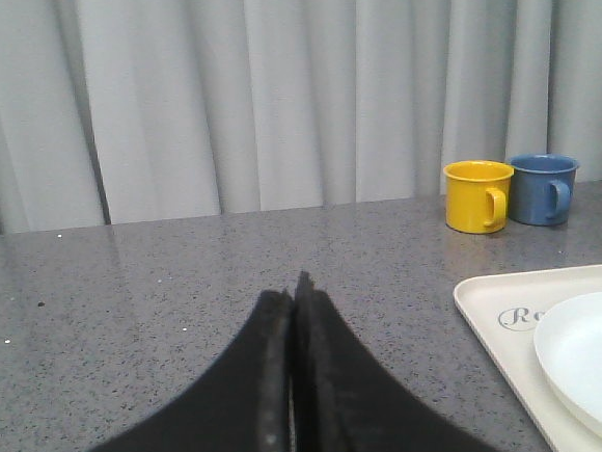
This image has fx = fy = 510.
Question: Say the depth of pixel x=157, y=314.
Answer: roughly 47.5 cm

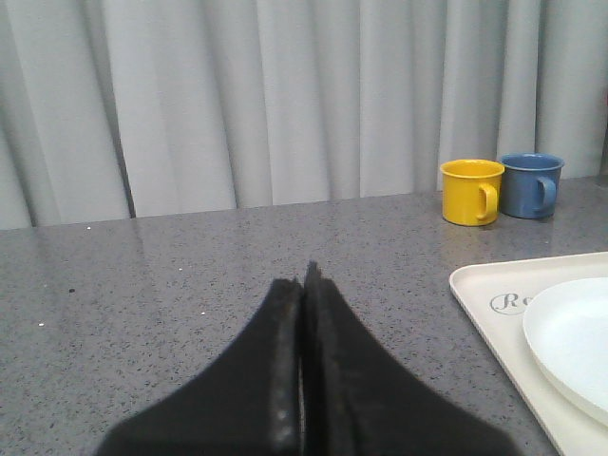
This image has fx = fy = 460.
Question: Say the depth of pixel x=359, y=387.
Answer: roughly 7.0 cm

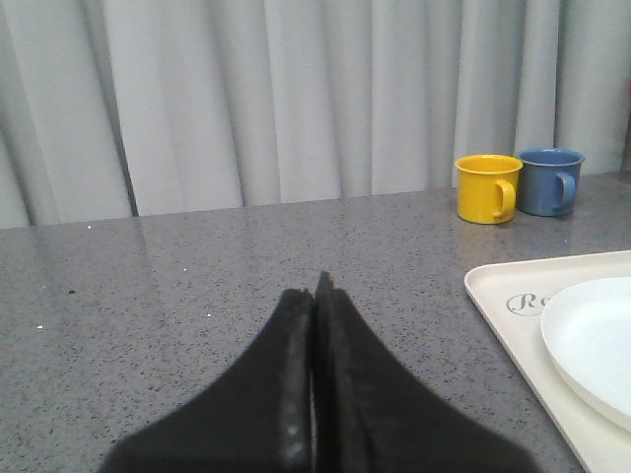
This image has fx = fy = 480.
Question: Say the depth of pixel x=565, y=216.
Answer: roughly 59.9 cm

